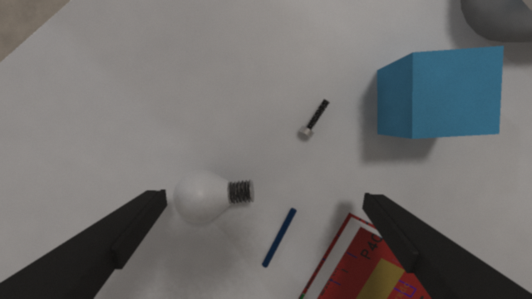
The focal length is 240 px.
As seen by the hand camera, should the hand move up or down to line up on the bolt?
up
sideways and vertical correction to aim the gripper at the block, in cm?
7.0 centimeters to the right, 4.8 centimeters up
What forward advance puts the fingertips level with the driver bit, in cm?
about 1.4 centimeters
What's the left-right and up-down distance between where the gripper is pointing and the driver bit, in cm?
0.8 centimeters to the right, 3.4 centimeters down
